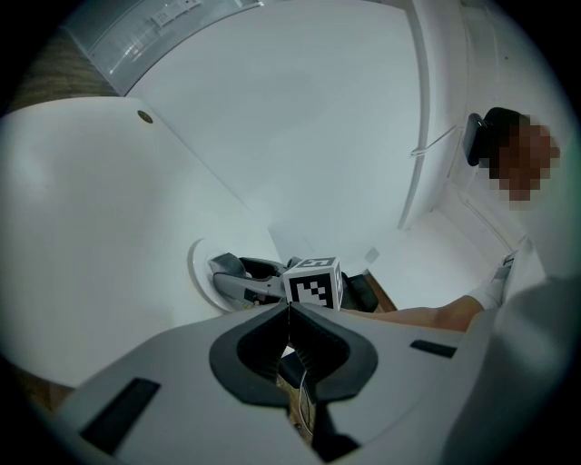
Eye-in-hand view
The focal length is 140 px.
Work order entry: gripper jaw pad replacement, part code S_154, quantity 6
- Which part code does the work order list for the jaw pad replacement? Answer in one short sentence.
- The part code listed is S_154.
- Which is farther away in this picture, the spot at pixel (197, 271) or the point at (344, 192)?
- The point at (344, 192).
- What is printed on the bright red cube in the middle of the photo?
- The cube isn't red; it's white with black markers.
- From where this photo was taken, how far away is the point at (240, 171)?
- It's 532 mm away.
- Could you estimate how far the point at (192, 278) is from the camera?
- About 175 mm from the camera.
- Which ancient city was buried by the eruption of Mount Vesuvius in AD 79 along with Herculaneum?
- Pompeii
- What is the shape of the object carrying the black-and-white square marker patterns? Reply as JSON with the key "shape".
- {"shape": "cube"}
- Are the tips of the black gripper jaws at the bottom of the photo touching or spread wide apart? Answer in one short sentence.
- The tips of the gripper jaws are touching.
